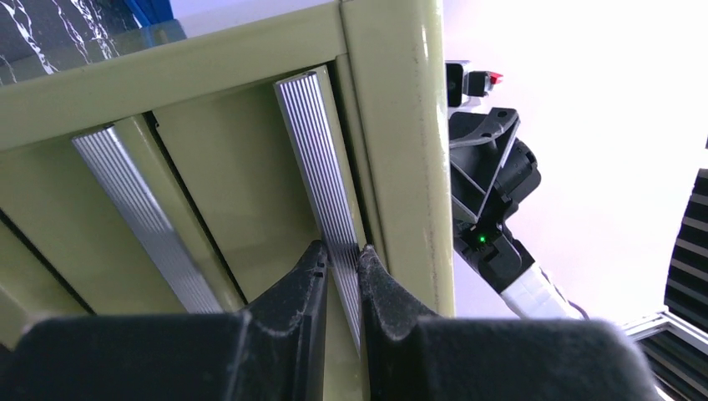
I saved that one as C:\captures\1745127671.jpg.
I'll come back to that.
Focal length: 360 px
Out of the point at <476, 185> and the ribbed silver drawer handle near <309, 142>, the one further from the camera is the point at <476, 185>.
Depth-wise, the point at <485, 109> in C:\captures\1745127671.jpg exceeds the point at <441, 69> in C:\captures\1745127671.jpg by 23.4 centimeters.
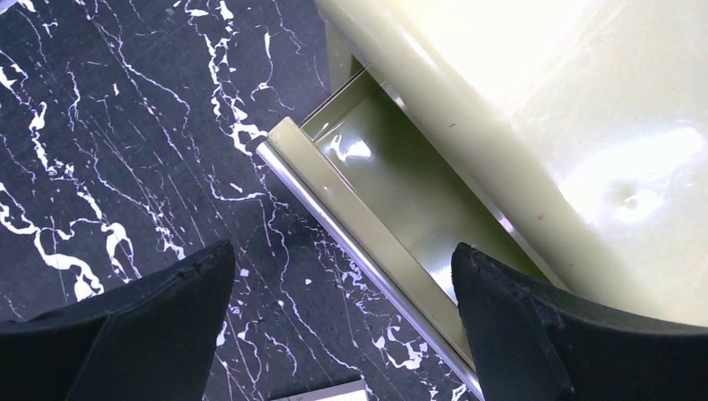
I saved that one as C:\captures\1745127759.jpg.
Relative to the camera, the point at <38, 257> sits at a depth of 27.0 centimeters.
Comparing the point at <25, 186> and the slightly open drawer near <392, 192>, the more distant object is the point at <25, 186>.
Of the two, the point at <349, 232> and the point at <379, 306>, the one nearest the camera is the point at <349, 232>.
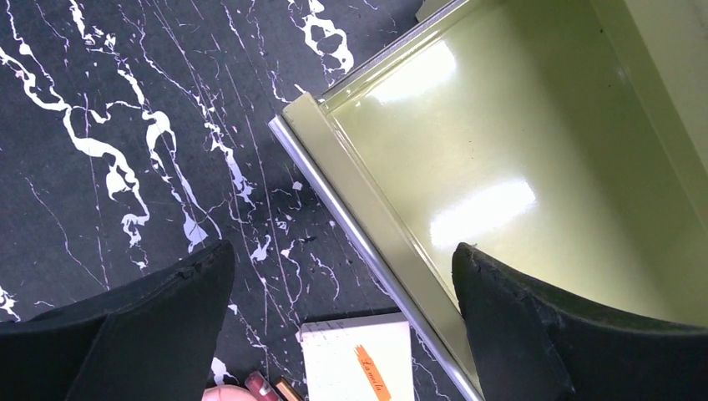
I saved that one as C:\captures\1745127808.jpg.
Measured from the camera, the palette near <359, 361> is 26.4 centimeters away.
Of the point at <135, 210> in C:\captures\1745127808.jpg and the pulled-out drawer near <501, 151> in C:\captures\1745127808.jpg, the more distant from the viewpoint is the point at <135, 210> in C:\captures\1745127808.jpg.
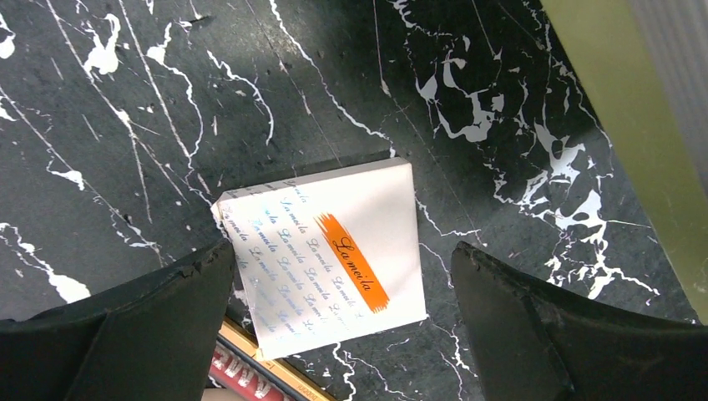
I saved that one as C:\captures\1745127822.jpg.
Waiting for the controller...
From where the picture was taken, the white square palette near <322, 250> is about 15.0 centimeters away.
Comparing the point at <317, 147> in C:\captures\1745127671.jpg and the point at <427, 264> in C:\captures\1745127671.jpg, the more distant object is the point at <427, 264> in C:\captures\1745127671.jpg.
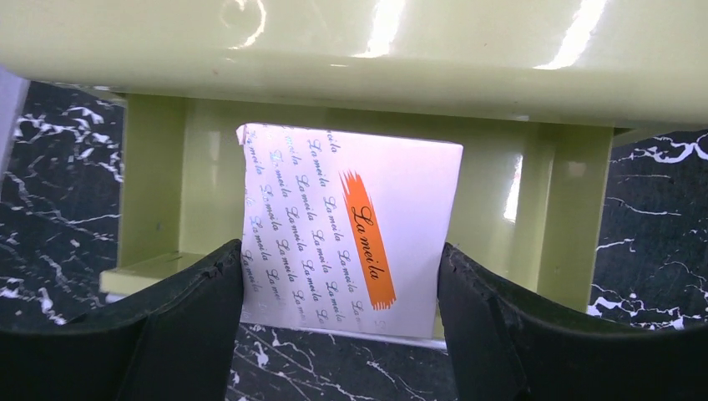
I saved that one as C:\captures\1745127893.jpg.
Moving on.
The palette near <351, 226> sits 13.0 centimeters from the camera.
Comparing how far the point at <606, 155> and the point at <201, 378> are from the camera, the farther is the point at <606, 155>.
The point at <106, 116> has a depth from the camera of 32.5 centimeters.
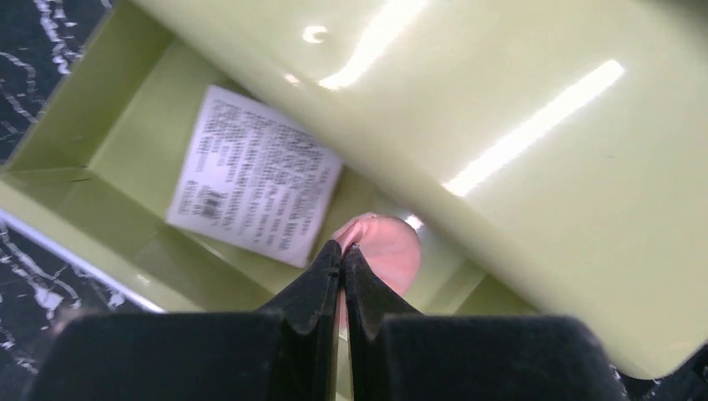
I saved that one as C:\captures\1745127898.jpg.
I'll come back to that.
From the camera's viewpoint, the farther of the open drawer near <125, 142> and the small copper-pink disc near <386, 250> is the open drawer.
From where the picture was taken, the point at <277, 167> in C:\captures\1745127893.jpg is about 12.5 centimeters away.
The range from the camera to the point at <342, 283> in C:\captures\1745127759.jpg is 27.6 centimeters.
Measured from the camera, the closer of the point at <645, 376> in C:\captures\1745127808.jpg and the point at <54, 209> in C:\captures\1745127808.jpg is the point at <645, 376> in C:\captures\1745127808.jpg.
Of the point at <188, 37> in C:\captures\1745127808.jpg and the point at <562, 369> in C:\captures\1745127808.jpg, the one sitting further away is the point at <188, 37> in C:\captures\1745127808.jpg.
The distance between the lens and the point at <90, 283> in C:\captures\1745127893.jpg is 32.5 centimeters.
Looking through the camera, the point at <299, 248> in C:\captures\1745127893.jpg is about 13.2 centimeters away.
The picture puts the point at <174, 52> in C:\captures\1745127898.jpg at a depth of 19.1 centimeters.
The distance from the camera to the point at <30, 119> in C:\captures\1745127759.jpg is 26.4 centimeters.
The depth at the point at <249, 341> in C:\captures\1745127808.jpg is 27.2 centimeters.
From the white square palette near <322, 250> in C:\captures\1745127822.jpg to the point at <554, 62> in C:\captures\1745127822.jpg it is 13.4 centimeters.
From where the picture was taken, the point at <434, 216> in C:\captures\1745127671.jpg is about 14.2 centimeters away.
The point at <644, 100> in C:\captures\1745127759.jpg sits 8.6 centimeters from the camera.
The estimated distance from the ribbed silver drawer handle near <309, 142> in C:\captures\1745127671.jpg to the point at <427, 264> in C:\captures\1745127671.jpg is 7.1 centimeters.
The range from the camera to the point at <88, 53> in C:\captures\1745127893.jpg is 13.3 centimeters.
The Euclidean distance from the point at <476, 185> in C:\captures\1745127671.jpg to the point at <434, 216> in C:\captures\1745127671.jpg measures 14.7 centimeters.
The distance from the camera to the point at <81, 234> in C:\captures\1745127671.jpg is 13.6 centimeters.
